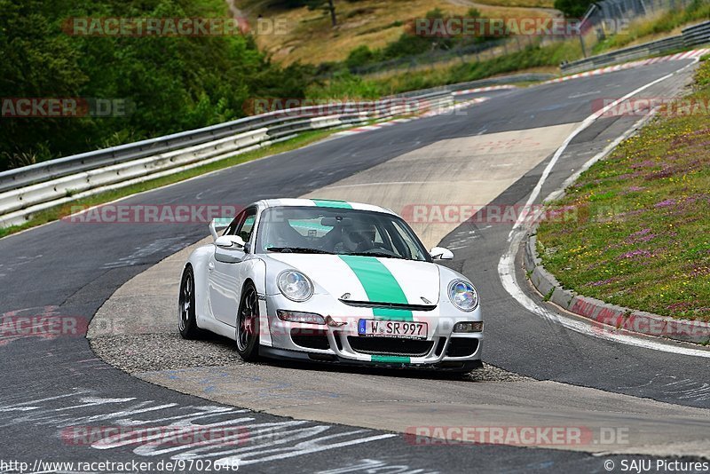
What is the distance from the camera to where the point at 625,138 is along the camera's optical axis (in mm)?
23031

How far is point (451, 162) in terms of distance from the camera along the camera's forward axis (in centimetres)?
2395

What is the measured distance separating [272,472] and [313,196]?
16.7 meters

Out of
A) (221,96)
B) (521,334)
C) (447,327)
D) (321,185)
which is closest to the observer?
(447,327)

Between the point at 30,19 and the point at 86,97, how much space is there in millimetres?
3210

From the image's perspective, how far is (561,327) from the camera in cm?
1060

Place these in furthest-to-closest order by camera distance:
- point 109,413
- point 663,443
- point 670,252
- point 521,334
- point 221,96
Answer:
point 221,96
point 670,252
point 521,334
point 109,413
point 663,443

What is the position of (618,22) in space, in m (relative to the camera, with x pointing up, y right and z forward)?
(12.14, 14.90, 58.78)

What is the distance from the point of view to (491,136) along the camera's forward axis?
27594 millimetres

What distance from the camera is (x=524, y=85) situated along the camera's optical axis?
201 feet

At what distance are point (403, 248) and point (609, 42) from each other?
5396cm

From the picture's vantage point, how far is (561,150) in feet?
78.0

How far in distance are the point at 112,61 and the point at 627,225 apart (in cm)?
2323

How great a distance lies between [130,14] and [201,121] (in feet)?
23.0

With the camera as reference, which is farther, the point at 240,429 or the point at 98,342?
the point at 98,342

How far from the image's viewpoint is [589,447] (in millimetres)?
4914

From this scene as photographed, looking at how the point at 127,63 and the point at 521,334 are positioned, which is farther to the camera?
the point at 127,63

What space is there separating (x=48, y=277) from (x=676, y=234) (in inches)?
326

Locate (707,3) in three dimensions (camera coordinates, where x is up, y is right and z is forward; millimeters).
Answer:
(11786, 17847, 52500)

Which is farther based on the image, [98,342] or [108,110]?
[108,110]

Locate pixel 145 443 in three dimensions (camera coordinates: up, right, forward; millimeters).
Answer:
(-1069, -1088, 5379)

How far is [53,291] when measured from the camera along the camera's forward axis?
12.9 metres

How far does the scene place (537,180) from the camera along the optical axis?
20.9 meters
